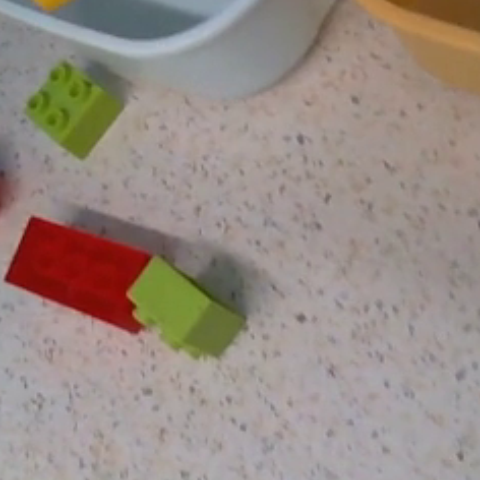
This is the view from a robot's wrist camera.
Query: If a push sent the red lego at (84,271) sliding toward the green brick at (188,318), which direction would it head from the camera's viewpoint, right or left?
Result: Right
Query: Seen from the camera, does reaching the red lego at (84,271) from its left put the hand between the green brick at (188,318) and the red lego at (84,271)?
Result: No
